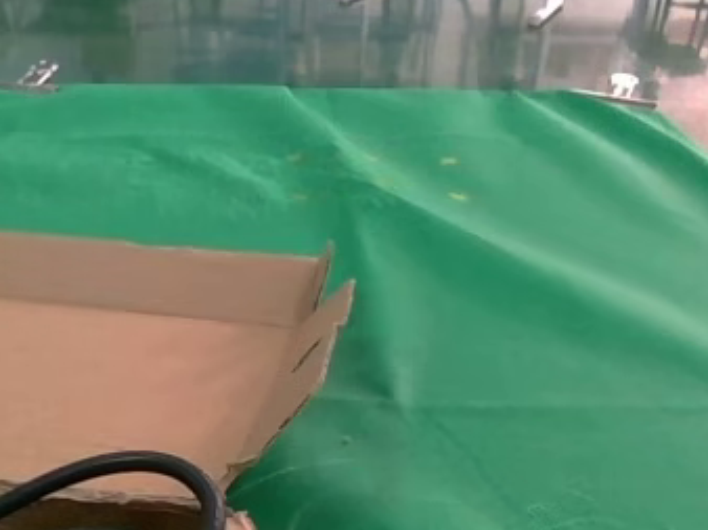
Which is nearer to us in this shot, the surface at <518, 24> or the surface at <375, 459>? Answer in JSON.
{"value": "surface at <375, 459>"}
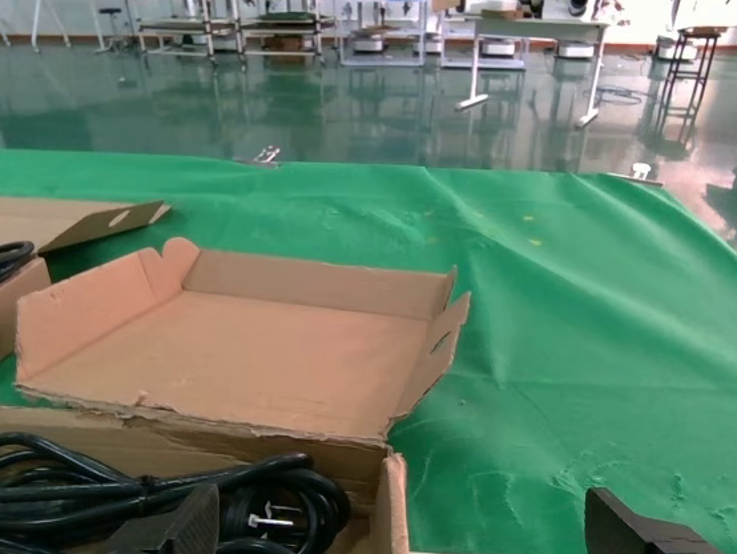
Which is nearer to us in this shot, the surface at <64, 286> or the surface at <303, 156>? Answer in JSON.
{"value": "surface at <64, 286>"}
